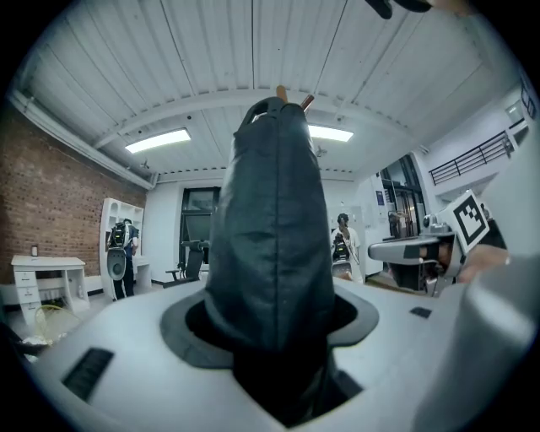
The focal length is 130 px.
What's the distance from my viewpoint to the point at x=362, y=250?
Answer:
~2.33 metres
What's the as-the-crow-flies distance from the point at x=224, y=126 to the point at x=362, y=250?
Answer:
~3.42 metres
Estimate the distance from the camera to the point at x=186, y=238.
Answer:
~2.82 metres
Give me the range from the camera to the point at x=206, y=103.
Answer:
~1.01 metres
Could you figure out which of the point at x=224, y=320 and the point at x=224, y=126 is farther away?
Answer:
The point at x=224, y=126
